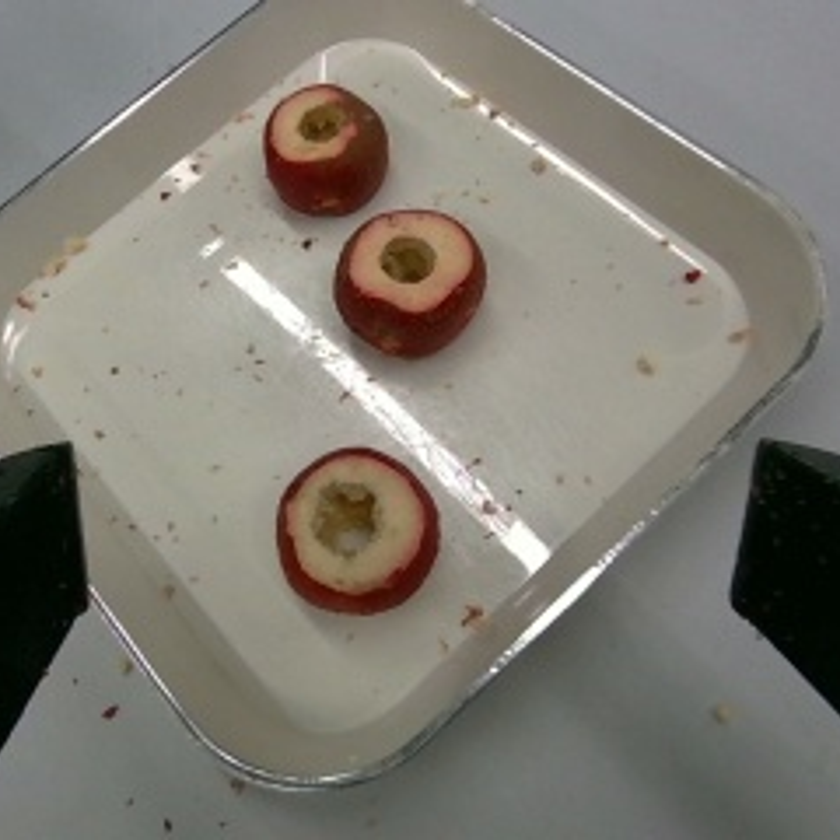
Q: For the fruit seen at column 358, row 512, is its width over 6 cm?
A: No.
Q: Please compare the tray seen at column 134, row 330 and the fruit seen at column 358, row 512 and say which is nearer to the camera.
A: fruit
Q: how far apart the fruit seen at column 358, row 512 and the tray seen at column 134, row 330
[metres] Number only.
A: 0.076
